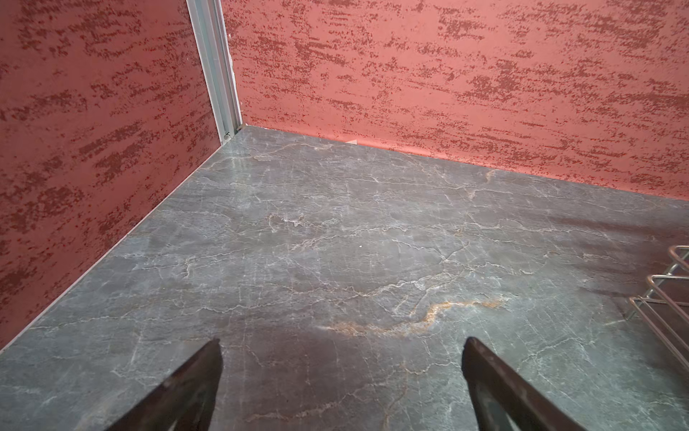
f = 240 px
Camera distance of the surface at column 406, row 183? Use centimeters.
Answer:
Approximately 35.2 cm.
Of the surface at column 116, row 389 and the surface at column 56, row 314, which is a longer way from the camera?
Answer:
It would be the surface at column 56, row 314.
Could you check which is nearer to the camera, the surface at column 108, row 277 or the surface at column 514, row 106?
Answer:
The surface at column 108, row 277 sits closer.
